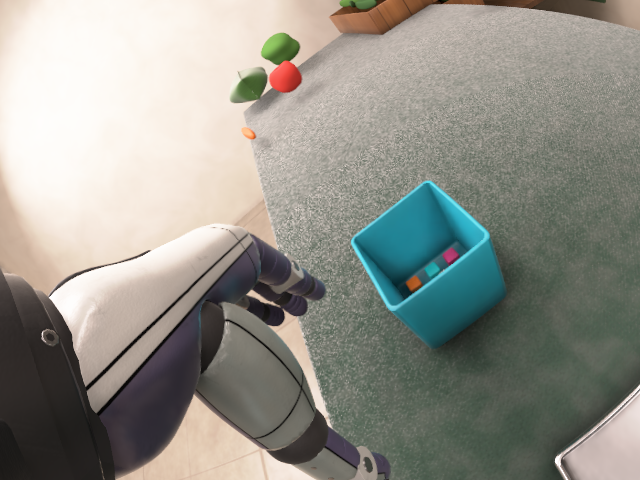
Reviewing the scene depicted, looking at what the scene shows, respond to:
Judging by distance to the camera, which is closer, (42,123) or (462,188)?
(462,188)

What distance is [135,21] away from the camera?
1644 mm

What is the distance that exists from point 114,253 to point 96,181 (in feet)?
2.44

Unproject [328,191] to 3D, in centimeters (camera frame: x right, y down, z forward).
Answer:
(2.0, -11.5, 76.6)

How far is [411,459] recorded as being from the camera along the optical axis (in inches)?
12.89

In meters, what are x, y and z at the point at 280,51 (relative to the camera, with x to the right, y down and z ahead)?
(-0.193, -0.921, 1.403)

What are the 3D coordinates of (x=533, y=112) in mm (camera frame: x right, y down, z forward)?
(419, -250, 511)

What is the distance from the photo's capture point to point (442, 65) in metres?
0.81

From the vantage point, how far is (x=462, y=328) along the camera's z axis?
0.39 m

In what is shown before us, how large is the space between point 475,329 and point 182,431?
203.4cm

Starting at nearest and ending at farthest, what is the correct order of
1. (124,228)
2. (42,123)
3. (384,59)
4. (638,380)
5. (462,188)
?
1. (638,380)
2. (462,188)
3. (384,59)
4. (42,123)
5. (124,228)

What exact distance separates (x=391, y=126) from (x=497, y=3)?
1.42 metres

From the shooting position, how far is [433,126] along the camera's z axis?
2.202 feet

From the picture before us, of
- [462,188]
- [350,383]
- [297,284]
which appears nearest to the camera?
[297,284]

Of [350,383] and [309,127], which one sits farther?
[309,127]

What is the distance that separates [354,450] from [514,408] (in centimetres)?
30.8

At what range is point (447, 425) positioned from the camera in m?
0.33

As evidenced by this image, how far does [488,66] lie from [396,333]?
27.57 inches

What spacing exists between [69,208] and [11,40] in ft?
5.07

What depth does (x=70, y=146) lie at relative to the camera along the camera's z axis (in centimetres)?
197.7

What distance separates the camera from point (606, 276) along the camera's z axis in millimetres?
297

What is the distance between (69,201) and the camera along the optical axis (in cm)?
221.7

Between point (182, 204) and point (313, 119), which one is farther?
point (182, 204)
